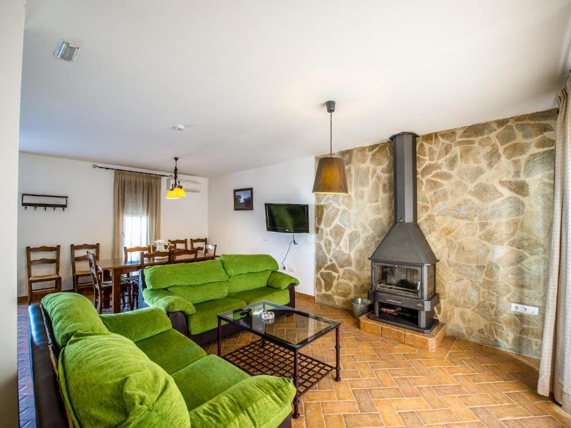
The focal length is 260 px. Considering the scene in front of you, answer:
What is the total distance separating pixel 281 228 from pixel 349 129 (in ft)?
6.64

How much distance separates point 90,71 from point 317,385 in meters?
2.90

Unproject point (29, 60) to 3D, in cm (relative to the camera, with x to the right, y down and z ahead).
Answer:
(-165, -100, 178)

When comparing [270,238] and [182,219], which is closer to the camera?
[270,238]

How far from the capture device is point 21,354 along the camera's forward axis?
260cm

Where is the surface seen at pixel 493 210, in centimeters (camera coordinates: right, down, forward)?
(220, -3, 262)

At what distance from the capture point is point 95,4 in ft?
4.32

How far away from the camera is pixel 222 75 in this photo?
1906mm

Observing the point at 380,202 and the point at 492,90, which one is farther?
the point at 380,202

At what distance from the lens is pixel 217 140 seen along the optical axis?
11.4ft

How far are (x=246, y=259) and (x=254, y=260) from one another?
133 mm

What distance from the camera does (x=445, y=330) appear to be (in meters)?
2.85

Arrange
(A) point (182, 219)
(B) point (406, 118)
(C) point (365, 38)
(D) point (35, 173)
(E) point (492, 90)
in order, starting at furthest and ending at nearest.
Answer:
(A) point (182, 219) → (D) point (35, 173) → (B) point (406, 118) → (E) point (492, 90) → (C) point (365, 38)

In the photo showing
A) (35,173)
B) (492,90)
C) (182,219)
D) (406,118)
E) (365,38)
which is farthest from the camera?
(182,219)

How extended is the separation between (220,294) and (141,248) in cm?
181

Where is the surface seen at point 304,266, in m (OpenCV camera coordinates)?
(0.33, 0.90, 4.41)

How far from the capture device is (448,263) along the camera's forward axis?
2.91 meters

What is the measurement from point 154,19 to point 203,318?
2.34 meters

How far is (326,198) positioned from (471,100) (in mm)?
2275

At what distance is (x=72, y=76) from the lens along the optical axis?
198 centimetres

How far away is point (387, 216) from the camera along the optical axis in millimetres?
3383

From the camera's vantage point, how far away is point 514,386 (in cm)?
199

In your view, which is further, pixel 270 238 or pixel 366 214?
pixel 270 238
